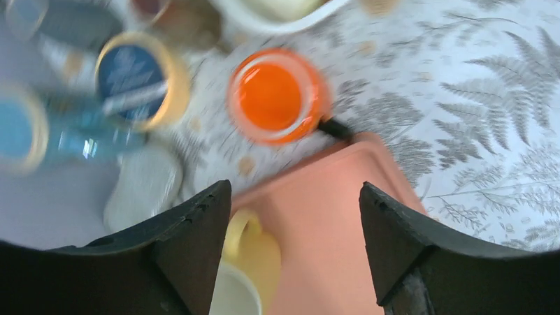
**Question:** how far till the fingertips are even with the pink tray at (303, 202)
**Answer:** Something like 8.9cm.

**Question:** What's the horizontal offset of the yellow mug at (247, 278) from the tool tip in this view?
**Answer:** It's 3.9cm to the left.

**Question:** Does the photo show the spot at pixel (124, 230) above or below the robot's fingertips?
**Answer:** In the photo, the spot at pixel (124, 230) is below the robot's fingertips.

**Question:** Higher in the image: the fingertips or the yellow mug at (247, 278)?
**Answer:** In the image, the fingertips appear higher than the yellow mug at (247, 278).

